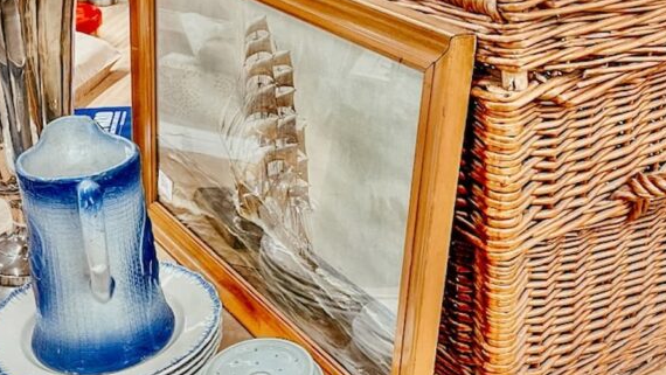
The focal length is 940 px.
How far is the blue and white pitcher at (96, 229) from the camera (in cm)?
80.4
